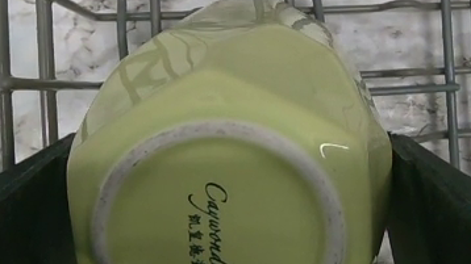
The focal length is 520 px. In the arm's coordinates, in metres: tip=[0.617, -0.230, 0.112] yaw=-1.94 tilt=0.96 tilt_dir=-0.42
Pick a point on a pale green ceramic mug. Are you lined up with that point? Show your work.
Pale green ceramic mug: pixel (229, 163)
Spot straight below the gripper: (239, 146)
Gap right in the picture ≈ -0.003 m
Gap up in the picture ≈ -0.001 m
Picture right, in the arm's axes = (cos(yaw), sin(yaw)) = (cos(-1.94), sin(-1.94)) = (-0.361, -0.933)
Picture up, in the arm's axes = (-sin(yaw), cos(yaw)) = (0.933, -0.361)
Move = gap right * picture right + gap up * picture up = -0.003 * (-0.361, -0.933) + (-0.001) * (0.933, -0.361) = (0.000, 0.003) m
Target = tip + move = (0.617, -0.230) + (0.000, 0.003) = (0.617, -0.227) m
Distance to move = sqrt(0.000^2 + 0.003^2) = 0.003 m
Lined up (within 0.02 m)? 0.003 < 0.02, so yes
